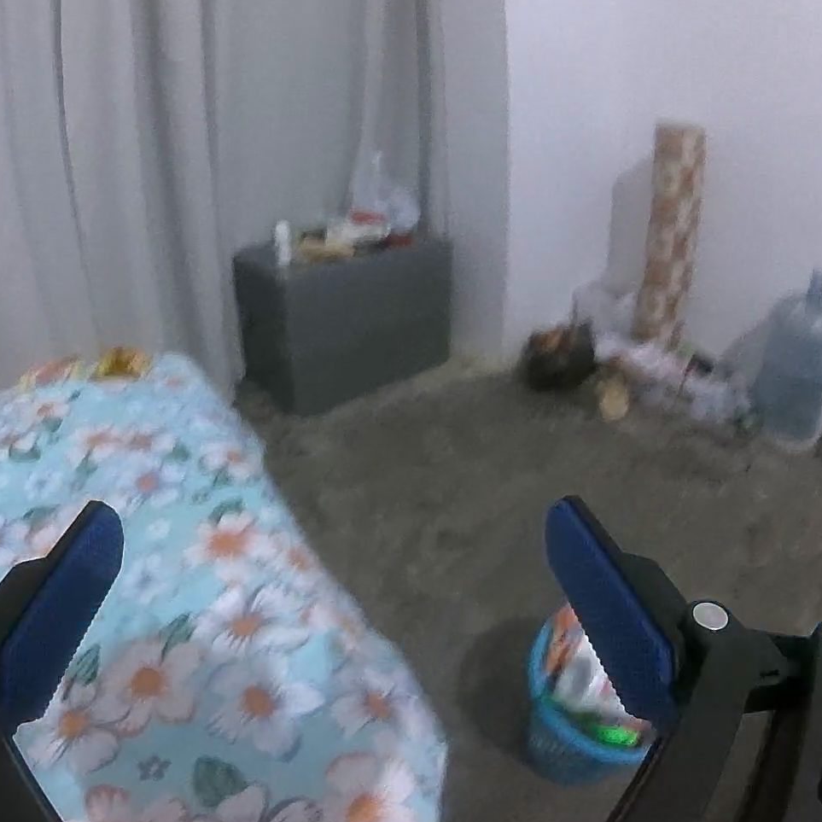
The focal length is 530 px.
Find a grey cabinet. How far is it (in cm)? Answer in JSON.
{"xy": [345, 323], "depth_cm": 126.4}
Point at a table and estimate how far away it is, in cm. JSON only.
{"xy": [252, 691], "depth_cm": 23.9}
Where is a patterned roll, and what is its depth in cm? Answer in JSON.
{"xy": [673, 237], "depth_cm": 122.8}
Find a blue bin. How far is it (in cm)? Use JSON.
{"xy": [566, 730], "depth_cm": 41.9}
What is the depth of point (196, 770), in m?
0.19
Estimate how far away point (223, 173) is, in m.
1.17
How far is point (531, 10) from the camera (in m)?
1.09
